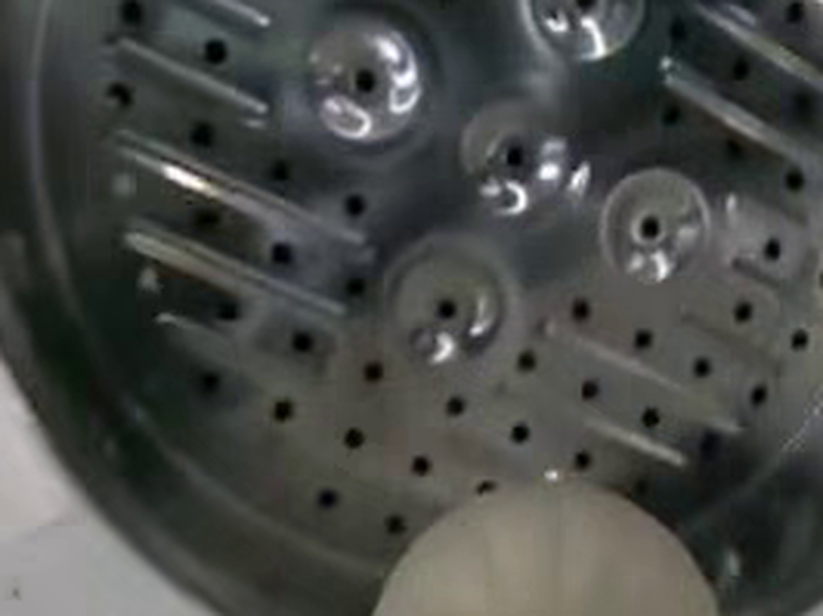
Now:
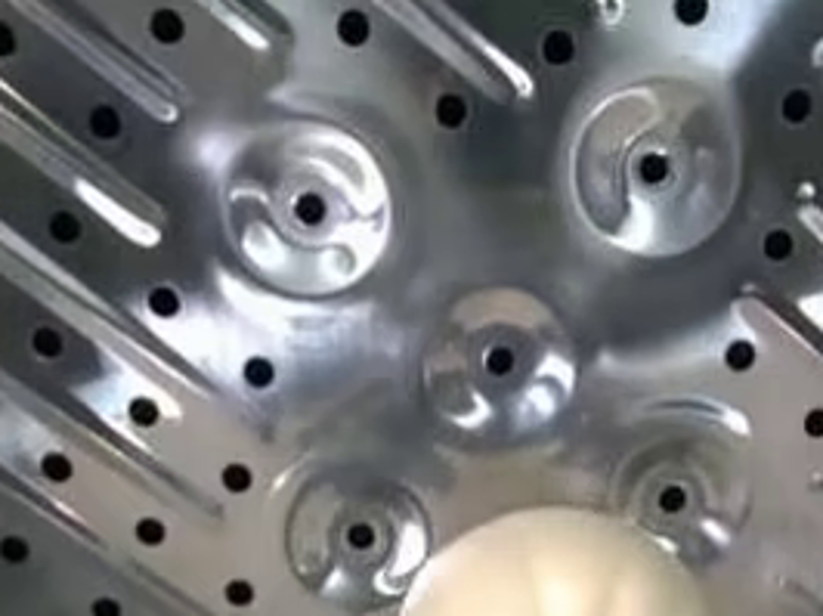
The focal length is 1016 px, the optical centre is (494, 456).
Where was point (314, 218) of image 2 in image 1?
[368, 87]
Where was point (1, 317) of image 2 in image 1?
[169, 211]
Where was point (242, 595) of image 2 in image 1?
[375, 374]
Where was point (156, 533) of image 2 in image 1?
[306, 343]
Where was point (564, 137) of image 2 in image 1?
out of view
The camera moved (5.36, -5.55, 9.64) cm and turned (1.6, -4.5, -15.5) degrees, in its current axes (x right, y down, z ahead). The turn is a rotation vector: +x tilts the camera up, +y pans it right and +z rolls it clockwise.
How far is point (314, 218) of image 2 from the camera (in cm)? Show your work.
In image 1: (368, 87)
Lens distortion: small
With the camera's turn undone = (368, 87) rotated by (-1.6, 4.5, 15.5) degrees = (546, 110)
Parallax in x = 546 - 314 = 232 px
Pixels from centre = 546 - 494 = 52 px
Depth = (focal length * move right - pixels from centre * move ahead) / parallax = (1016 * 5.36 - 52 * 9.64) / 232 = (5445.76 - 501.28) / 232 = 4944.48 / 232 = 21.3 cm
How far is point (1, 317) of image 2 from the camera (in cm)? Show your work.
In image 1: (169, 211)
Lens distortion: small
With the camera's turn undone = (169, 211) rotated by (-1.6, 4.5, 15.5) degrees = (327, 180)
Parallax in x = 327 - 1 = 326 px
Pixels from centre = 327 - 494 = -167 px
Depth = (focal length * move right - pixels from centre * move ahead) / parallax = (1016 * 5.36 - (-167) * 9.64) / 326 = (5445.76 - (-1609.88)) / 326 = 7055.64 / 326 = 21.6 cm
